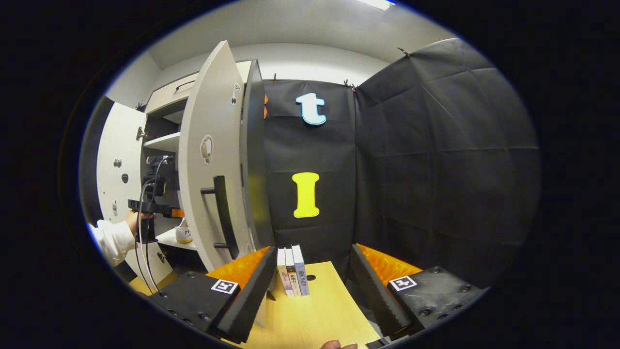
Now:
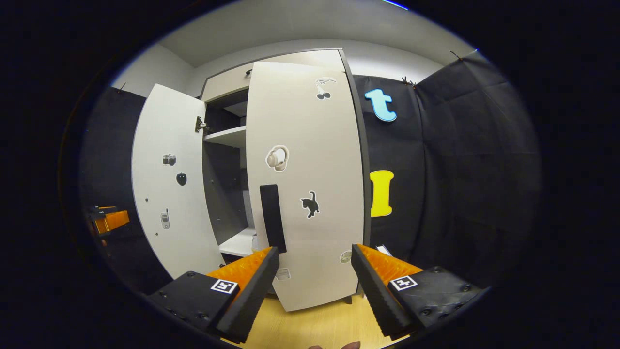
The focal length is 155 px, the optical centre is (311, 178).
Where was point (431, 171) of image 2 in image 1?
[362, 173]
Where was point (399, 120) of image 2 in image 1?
[330, 123]
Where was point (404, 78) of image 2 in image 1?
[345, 81]
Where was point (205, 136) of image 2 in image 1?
[144, 143]
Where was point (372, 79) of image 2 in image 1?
[309, 83]
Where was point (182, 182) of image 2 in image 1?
[125, 181]
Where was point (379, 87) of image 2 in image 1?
[314, 90]
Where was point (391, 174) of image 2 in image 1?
[316, 176]
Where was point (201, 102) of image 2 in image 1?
[143, 113]
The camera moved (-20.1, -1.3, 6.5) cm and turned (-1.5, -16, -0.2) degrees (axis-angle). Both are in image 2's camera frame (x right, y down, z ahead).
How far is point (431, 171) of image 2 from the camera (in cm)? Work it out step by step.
Match in image 1: (362, 173)
Lens distortion: too large to triangulate
Estimated depth ~ 84.2 cm
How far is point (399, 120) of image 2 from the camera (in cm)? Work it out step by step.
Match in image 1: (330, 123)
Lens distortion: too large to triangulate
Estimated depth ~ 89.0 cm
